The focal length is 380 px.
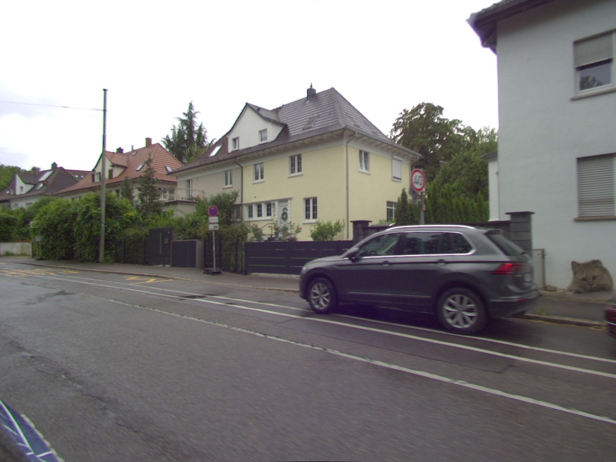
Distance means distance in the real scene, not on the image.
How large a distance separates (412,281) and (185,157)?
62.9 meters

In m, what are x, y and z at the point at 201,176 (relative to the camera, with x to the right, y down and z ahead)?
(-8.74, -4.40, 31.99)

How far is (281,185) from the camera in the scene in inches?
1005

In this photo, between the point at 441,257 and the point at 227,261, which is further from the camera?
the point at 227,261

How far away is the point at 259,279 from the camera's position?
1384cm

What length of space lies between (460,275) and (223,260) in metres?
11.8

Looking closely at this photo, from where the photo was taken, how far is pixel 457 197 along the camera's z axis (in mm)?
18164

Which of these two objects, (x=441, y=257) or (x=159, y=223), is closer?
(x=441, y=257)

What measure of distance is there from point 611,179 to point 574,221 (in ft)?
4.01

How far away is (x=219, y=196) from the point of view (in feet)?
87.7

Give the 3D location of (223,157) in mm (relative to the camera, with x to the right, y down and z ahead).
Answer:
(-6750, -5716, 30939)

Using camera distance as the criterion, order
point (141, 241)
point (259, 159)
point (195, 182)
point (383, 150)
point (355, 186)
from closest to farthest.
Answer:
point (141, 241) < point (355, 186) < point (383, 150) < point (259, 159) < point (195, 182)

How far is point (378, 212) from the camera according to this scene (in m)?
24.7

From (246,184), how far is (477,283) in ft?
78.2

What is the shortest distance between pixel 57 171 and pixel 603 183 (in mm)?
67421

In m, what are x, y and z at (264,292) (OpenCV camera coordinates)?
(-1.23, 1.69, 11.00)

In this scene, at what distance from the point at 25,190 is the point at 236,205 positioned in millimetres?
46248

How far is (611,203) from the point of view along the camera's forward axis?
9025 millimetres

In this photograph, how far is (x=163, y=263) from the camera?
1832 centimetres

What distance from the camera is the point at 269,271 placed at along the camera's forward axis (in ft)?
46.2

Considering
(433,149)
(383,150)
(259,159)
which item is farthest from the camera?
(433,149)

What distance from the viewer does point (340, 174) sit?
2217 cm

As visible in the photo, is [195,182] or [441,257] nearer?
[441,257]
